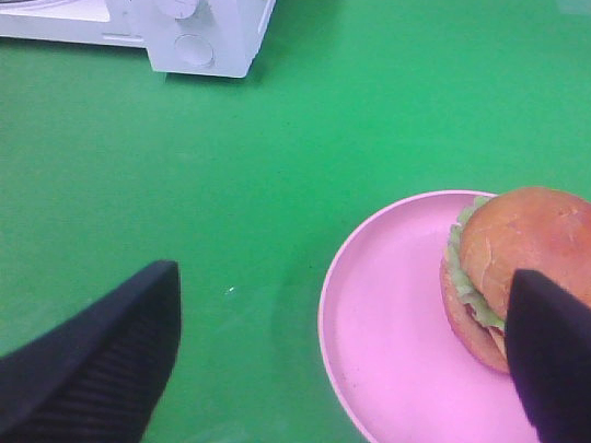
Input: Determine the displacement, expressed in the gripper frame, that brings the fingertips to the plate at pixel (372, 334).
Output: Seen from the gripper's frame, the fingertips reach the plate at pixel (372, 334) by moving 19mm to the right, 171mm down and 204mm forward.
